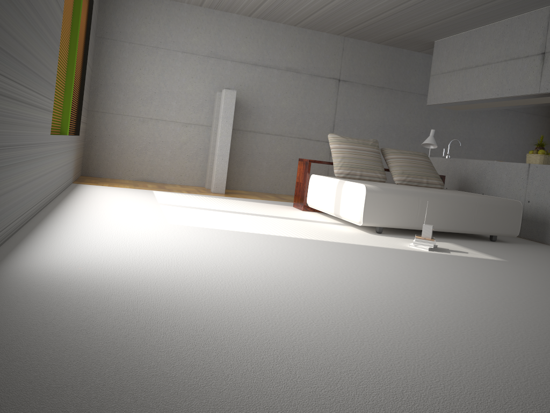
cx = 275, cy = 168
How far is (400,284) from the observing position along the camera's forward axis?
3.03 m

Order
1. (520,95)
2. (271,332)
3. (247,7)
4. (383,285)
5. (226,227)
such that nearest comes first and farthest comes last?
(271,332)
(383,285)
(226,227)
(520,95)
(247,7)

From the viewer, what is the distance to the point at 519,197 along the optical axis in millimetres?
6526

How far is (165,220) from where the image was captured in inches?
173

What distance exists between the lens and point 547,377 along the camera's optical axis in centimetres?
182

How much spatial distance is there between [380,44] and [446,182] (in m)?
3.12

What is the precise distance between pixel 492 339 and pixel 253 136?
6842 mm

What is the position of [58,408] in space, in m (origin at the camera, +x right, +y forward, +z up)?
(-0.57, 1.24, -0.63)

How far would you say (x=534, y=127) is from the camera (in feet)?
35.1

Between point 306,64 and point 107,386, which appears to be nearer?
point 107,386

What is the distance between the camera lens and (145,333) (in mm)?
1784

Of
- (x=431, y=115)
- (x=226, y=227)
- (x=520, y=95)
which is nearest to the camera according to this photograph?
(x=226, y=227)

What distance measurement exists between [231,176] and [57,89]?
152 inches

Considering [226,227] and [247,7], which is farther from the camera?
[247,7]

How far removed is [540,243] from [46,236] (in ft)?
18.8

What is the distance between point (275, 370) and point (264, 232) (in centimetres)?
278

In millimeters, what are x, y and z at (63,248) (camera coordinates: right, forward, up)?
(-1305, 2925, -490)

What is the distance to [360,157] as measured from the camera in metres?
6.49

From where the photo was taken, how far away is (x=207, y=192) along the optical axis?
7.63 metres

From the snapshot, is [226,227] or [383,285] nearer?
[383,285]

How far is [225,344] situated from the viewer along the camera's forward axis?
1772mm

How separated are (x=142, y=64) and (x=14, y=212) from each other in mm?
5460

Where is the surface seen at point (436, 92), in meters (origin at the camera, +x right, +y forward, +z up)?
(2.91, 8.53, 1.36)
